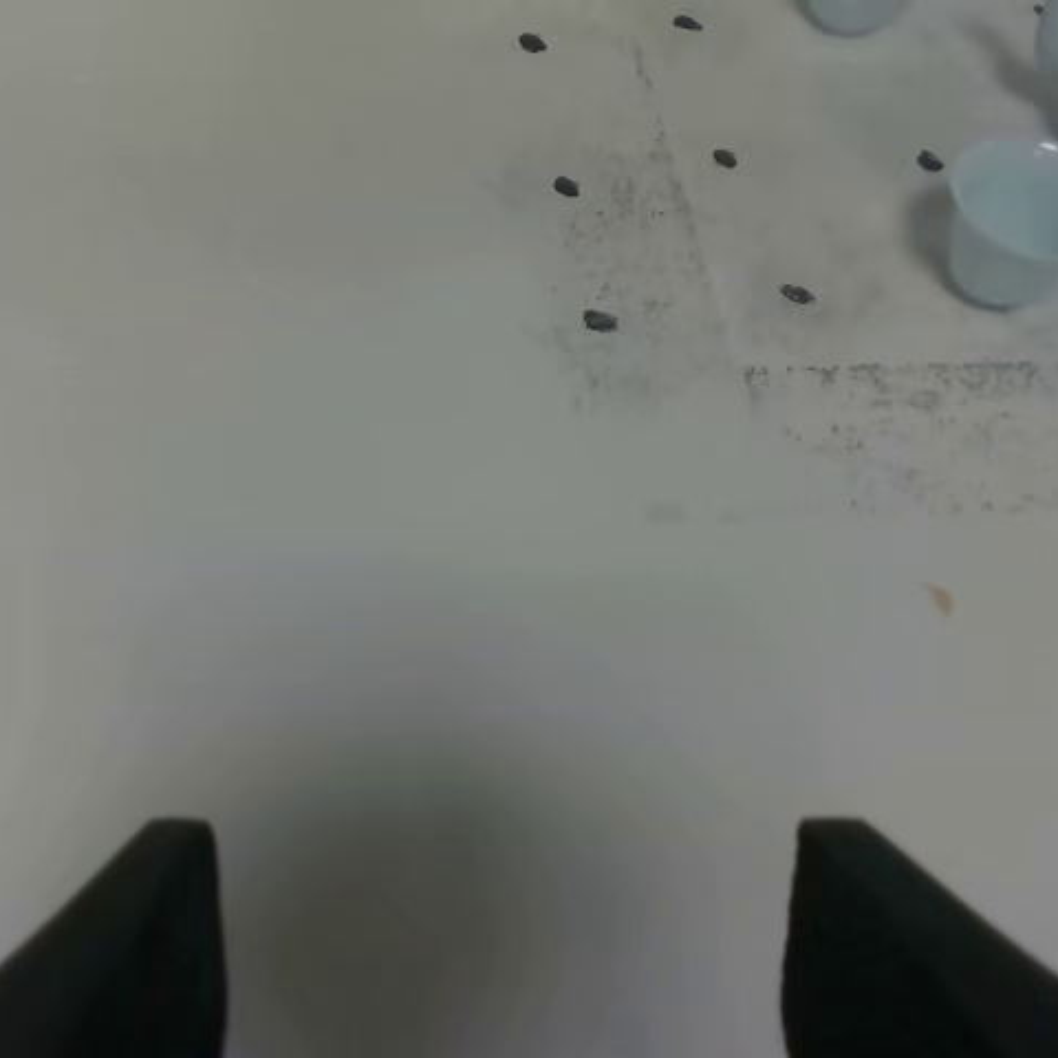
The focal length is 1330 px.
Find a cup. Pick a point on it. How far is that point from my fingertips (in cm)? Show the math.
Where the fingertips would meet: at (518, 863), depth ≈ 12.4 cm
Cup: at (1034, 203), depth ≈ 44.0 cm
Ahead = object depth − fingertip depth = 44.0 − 12.4 = 31.6 cm
Right of the fingertips ≈ 17.7 cm
Down from the fingertips ≈ -13.9 cm
Total distance = √(ahead² + right² + down²) = √(31.6² + 17.7² + (-13.9)²) = 38.8 cm
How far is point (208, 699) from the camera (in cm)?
34.3
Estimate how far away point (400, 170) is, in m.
0.457
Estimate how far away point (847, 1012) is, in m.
0.106
